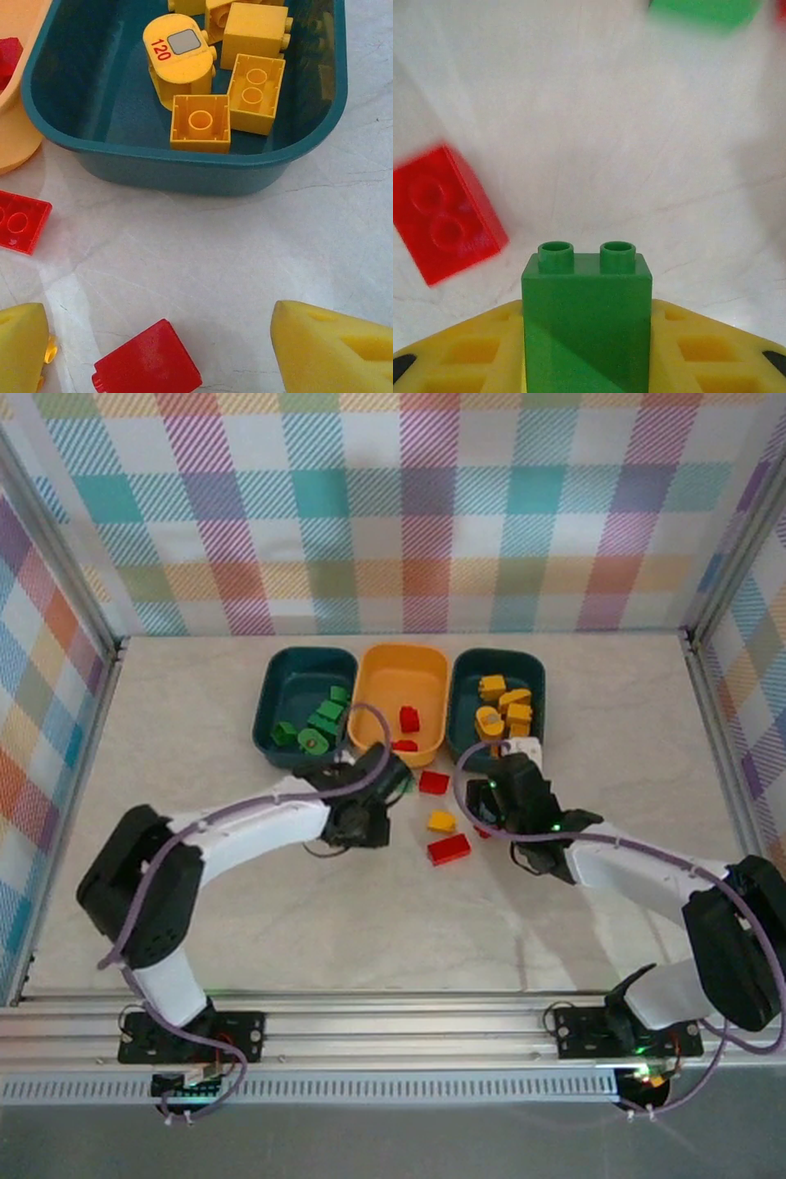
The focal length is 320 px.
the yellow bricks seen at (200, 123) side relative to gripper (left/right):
right
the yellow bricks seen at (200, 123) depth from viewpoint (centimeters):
18.2
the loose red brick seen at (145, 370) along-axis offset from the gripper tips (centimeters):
2.5
